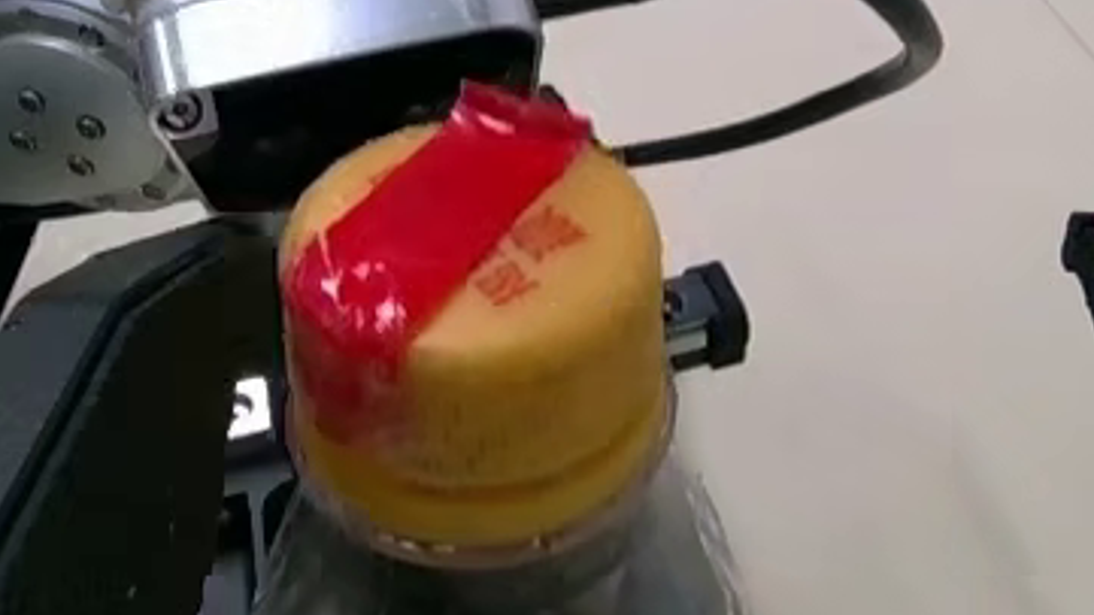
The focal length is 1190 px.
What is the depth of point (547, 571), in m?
0.093
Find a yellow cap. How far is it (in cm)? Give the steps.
Pixel: (534, 419)
Endpoints: (352, 510), (658, 281)
Size in pixels = sqrt((658 - 352)**2 + (510 - 281)**2) = 382 px
True size ~ 2.8 cm
Depth = focal length * true size / size in pixels = 1190 * 2.8 / 382 = 8.7 cm
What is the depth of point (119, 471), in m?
0.070
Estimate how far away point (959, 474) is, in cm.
31.1
